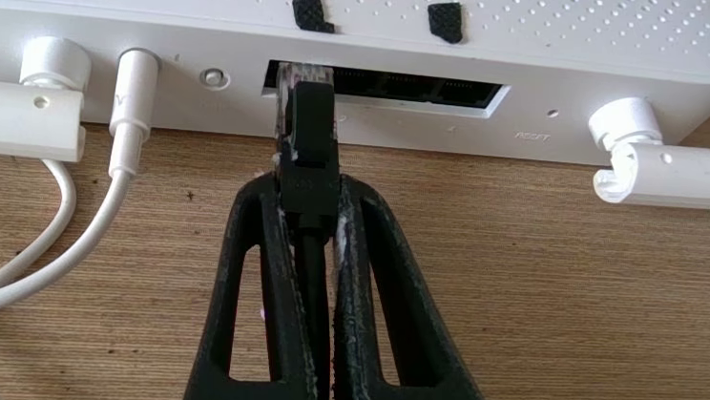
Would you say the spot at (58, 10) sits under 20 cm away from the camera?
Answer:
yes
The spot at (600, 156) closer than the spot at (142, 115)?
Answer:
no
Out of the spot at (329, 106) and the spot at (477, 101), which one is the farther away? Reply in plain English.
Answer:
For the spot at (329, 106) versus the spot at (477, 101), the deeper object is the spot at (477, 101).
